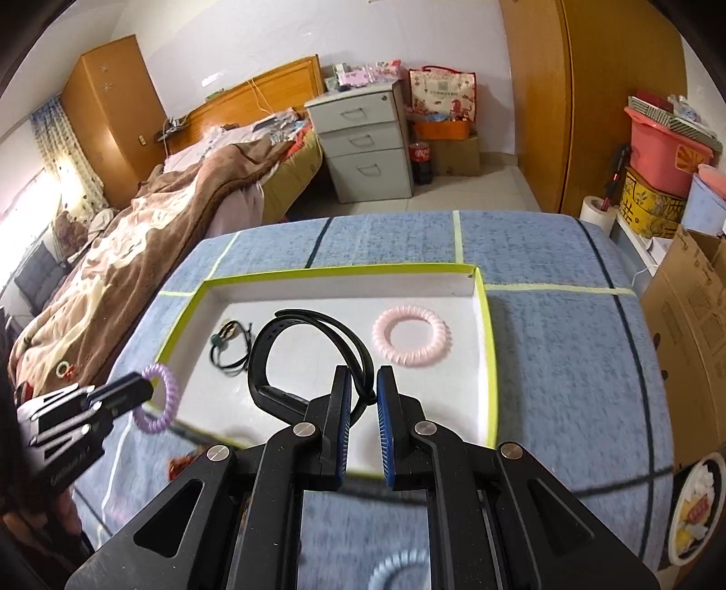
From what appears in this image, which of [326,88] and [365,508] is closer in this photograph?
[365,508]

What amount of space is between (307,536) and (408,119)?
153.7 cm

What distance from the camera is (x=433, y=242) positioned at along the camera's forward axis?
0.27 meters

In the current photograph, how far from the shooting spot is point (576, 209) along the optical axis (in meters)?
0.73

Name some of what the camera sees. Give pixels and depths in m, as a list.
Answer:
- rumpled brown blanket (150, 236): 0.641 m

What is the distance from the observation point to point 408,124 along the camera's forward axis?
119.5 cm

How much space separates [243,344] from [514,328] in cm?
23.3

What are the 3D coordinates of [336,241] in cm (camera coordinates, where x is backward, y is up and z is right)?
(-30.8, 7.1, -2.8)

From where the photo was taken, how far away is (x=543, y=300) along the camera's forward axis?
0.20 m

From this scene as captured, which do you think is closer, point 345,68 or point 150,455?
point 150,455

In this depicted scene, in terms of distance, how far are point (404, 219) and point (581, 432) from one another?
0.891 feet

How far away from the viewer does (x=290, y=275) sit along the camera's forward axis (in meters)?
0.25

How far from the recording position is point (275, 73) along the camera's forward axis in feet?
3.82

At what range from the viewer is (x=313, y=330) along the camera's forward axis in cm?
23.3

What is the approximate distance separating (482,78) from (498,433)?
167.7cm

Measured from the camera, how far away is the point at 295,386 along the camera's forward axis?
20.1 centimetres

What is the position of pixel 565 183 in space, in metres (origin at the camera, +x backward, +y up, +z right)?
(-0.698, 0.416, 0.697)

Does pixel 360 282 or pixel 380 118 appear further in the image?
pixel 380 118
